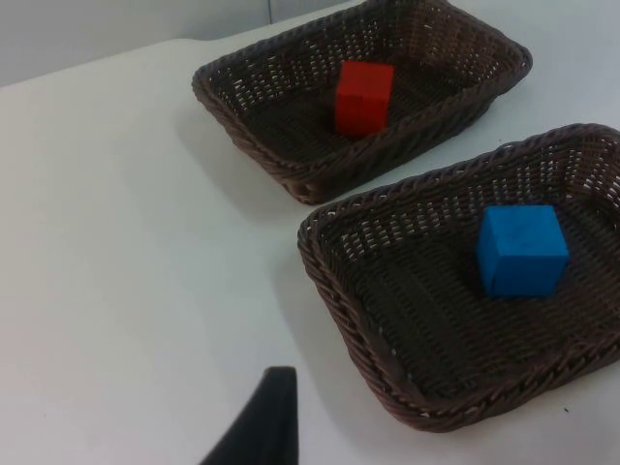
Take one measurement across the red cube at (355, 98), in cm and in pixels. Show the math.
Actual size ~ 4.8 cm
Opposite edges: (336, 96), (388, 103)
Size in pixels = sqrt((388 - 336)**2 + (103 - 96)**2) = 52 px
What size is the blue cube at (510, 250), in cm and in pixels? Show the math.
Actual size ~ 6.9 cm
Opposite edges: (477, 250), (568, 250)
Size in pixels = 568 - 477 = 91 px
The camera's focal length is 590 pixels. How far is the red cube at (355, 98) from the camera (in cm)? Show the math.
Depth = focal length * actual size / size in pixels = 590 * 4.8 / 52 = 54.5 cm
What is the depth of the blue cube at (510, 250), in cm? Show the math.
Depth = focal length * actual size / size in pixels = 590 * 6.9 / 91 = 44.7 cm
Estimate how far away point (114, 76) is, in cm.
69.0
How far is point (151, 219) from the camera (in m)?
0.539
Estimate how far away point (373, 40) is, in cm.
65.5
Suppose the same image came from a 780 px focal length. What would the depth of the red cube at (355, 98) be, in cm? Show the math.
Depth = focal length * actual size / size in pixels = 780 * 4.8 / 52 = 72.0 cm
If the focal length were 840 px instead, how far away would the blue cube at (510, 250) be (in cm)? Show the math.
Depth = focal length * actual size / size in pixels = 840 * 6.9 / 91 = 63.7 cm
